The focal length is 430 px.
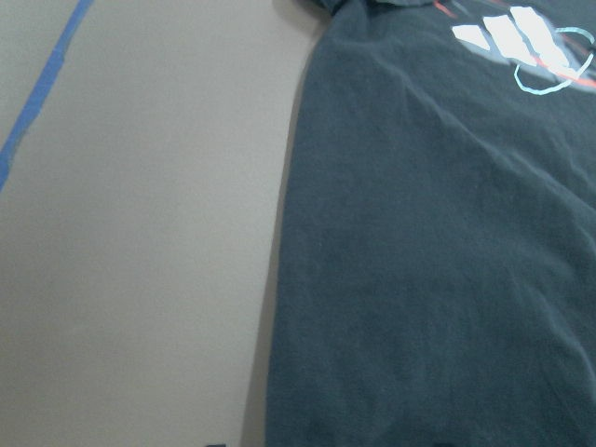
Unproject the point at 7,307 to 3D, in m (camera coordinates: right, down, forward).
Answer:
(-0.131, 0.037, 0.194)

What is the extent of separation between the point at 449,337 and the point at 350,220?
89mm

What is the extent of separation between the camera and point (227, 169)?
269mm

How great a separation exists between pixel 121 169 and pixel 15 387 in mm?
121

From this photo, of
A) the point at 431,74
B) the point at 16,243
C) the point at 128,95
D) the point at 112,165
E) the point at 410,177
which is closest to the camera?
the point at 16,243

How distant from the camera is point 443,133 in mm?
335

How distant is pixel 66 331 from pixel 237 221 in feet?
0.338

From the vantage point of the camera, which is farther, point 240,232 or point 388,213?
point 388,213

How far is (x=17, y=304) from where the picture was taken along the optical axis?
195 millimetres

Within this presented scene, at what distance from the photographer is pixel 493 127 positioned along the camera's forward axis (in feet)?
1.190

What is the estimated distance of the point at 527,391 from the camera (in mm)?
246

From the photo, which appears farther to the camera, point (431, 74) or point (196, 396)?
point (431, 74)

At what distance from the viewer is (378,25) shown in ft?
1.296

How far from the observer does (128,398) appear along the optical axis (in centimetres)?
18.9

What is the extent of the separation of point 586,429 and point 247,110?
0.284 metres

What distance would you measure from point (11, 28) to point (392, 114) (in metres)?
0.262

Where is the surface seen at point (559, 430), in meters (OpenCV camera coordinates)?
(0.146, 0.114, 0.241)

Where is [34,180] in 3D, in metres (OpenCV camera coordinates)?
(-0.138, -0.024, 0.226)

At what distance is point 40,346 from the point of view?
0.190 metres

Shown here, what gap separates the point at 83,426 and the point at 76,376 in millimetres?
21

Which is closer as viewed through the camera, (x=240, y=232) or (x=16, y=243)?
(x=16, y=243)

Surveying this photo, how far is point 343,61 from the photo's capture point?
35.0 centimetres

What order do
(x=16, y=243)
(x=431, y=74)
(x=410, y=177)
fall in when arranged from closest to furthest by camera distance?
(x=16, y=243)
(x=410, y=177)
(x=431, y=74)
